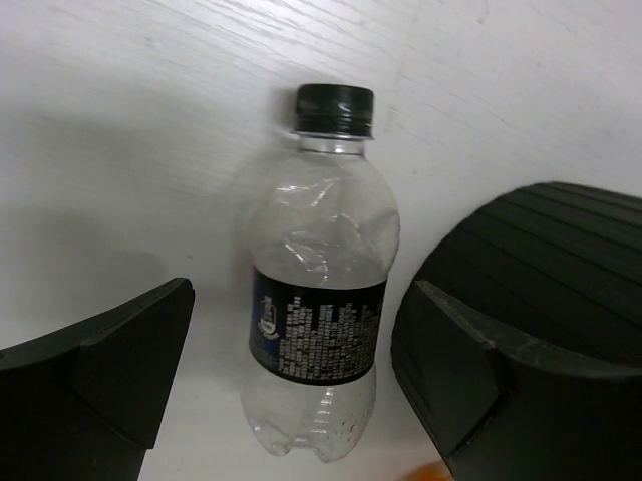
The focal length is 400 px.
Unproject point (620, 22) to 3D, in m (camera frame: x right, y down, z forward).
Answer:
(0.157, -0.114, 0.201)

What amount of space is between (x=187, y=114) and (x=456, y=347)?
0.127 meters

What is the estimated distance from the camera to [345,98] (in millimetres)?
139

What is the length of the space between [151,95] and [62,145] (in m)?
0.038

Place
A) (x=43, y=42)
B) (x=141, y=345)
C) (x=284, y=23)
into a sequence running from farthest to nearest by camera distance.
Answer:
1. (x=284, y=23)
2. (x=43, y=42)
3. (x=141, y=345)

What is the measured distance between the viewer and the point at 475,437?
3.53 inches

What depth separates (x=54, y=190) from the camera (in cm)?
15.0

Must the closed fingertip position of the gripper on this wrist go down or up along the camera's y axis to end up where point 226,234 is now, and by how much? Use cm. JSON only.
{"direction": "up", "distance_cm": 2.1}

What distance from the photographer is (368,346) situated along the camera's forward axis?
0.524 ft

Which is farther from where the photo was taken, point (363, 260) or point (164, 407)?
point (363, 260)

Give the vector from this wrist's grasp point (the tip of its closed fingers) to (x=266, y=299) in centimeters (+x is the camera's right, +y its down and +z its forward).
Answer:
(-1.3, 0.5, 0.4)

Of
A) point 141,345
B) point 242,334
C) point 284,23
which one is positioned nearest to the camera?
point 141,345

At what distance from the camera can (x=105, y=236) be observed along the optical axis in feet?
0.536

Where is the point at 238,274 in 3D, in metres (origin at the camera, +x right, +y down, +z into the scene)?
(-0.036, 0.014, 0.191)

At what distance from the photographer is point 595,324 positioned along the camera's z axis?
14.5 centimetres

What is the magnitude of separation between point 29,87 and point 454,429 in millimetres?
173

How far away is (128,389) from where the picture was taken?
100 mm

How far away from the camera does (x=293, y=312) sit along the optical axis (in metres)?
0.147

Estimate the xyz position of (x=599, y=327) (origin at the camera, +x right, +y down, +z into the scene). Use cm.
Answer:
(10.5, 3.0, 14.3)

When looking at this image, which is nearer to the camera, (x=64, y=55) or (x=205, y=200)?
(x=64, y=55)

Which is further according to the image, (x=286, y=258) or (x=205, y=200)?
(x=205, y=200)

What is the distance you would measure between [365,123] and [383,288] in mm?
64

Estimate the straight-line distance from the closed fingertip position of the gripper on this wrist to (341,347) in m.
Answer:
0.028

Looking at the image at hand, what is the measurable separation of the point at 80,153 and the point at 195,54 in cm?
5.7

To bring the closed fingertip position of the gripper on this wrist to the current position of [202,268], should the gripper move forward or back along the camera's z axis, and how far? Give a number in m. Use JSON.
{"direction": "forward", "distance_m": 0.034}

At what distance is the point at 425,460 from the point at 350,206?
270mm

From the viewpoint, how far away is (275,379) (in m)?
0.160
